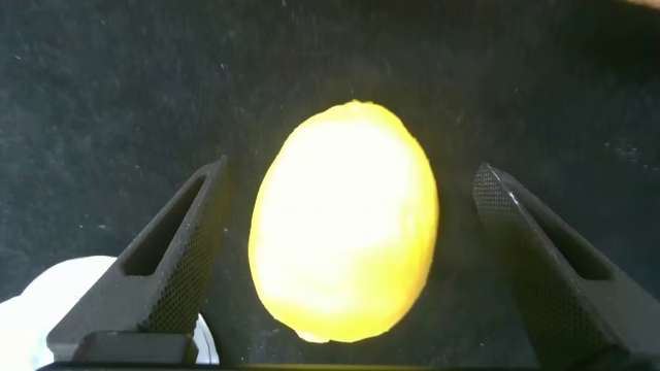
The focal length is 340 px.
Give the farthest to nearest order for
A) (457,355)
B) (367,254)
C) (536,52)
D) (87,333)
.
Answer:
(457,355), (536,52), (367,254), (87,333)

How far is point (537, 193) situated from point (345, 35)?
0.104m

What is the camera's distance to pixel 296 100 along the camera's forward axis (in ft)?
0.453

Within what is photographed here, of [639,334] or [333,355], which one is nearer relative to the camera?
[639,334]

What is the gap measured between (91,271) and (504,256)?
175 mm

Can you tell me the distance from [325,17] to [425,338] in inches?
5.92

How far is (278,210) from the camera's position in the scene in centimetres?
10.7

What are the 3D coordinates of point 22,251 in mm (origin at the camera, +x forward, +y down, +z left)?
(159, 30, 146)

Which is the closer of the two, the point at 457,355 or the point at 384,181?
the point at 384,181

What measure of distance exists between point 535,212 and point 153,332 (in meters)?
0.104

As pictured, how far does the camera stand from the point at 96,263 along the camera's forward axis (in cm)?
15.6

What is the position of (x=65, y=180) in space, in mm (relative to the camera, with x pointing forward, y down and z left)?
(150, -4, 119)

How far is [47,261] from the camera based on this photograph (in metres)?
0.159

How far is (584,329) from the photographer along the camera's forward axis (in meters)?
0.071

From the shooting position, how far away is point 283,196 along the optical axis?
107 mm

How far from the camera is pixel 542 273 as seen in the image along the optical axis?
0.282 feet

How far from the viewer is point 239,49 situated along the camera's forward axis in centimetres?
13.5

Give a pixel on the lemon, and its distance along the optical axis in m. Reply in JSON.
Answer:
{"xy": [345, 223], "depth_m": 0.102}
